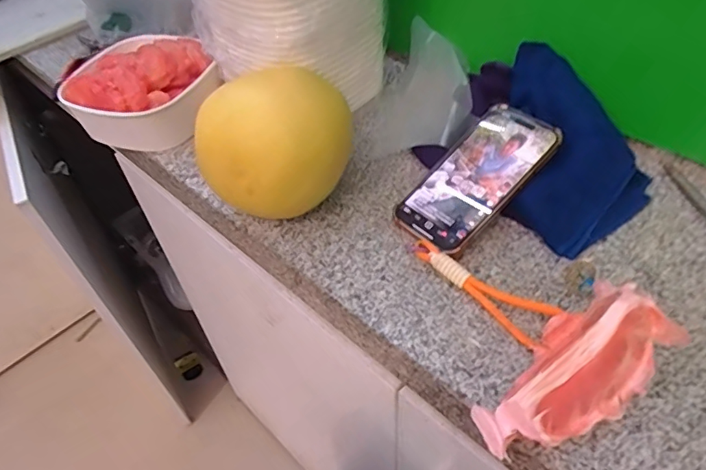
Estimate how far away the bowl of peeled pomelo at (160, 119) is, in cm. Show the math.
Edges: (59, 87), (219, 87)
Physical size across the view ≈ 17.2 cm
Size in the image = 219 - 59 = 160 px
Focal length ≈ 510 px
Depth = focal length · physical size / size in the image = 510 · 17.2 / 160 = 54.8 cm
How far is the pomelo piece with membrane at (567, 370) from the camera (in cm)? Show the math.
Edges: (647, 295), (500, 458)
Physical size across the view ≈ 13.7 cm
Size in the image = √((647 - 500)² + (458 - 295)²) = 219 px
Depth = focal length · physical size / size in the image = 510 · 13.7 / 219 = 31.9 cm
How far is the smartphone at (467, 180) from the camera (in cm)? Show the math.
Edges: (533, 118), (419, 239)
Physical size across the view ≈ 14.4 cm
Size in the image = √((533 - 419)² + (239 - 118)²) = 166 px
Depth = focal length · physical size / size in the image = 510 · 14.4 / 166 = 44.2 cm
